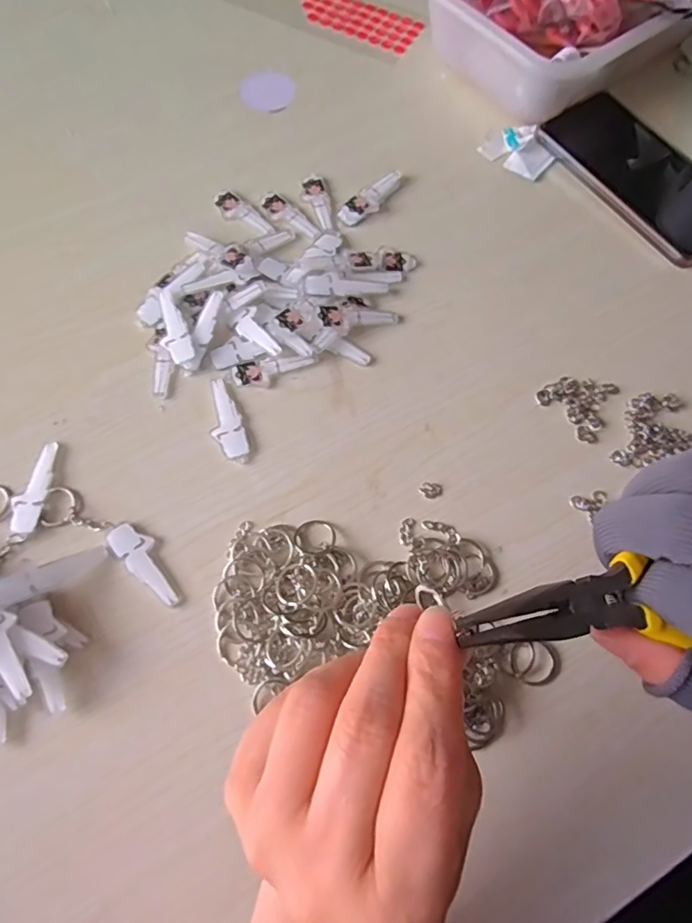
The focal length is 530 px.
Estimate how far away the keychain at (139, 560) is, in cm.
31.1
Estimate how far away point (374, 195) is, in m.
0.41
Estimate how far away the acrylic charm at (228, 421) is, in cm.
34.5
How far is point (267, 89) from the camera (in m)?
0.46
